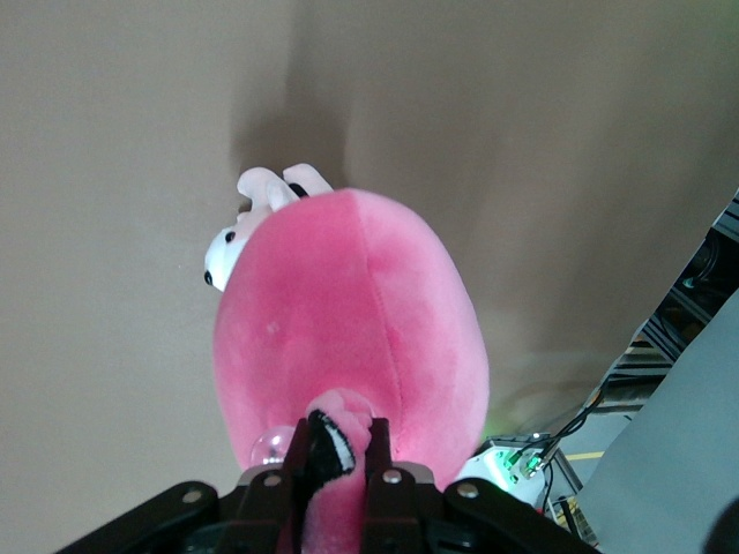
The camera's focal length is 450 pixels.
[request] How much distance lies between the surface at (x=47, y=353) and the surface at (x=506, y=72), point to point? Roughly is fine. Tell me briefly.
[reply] Roughly 668 millimeters in a straight line.
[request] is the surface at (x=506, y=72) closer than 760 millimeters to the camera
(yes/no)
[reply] yes
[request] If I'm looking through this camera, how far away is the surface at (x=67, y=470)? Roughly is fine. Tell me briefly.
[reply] About 721 millimeters from the camera.
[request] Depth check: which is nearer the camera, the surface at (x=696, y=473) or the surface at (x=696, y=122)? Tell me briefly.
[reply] The surface at (x=696, y=122).
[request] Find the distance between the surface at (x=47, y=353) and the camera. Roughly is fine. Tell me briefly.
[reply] I'd say 579 millimeters.
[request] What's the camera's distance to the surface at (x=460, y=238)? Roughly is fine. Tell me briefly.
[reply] 622 millimeters, roughly.
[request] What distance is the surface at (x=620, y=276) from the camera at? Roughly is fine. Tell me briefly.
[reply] Close to 747 millimeters.
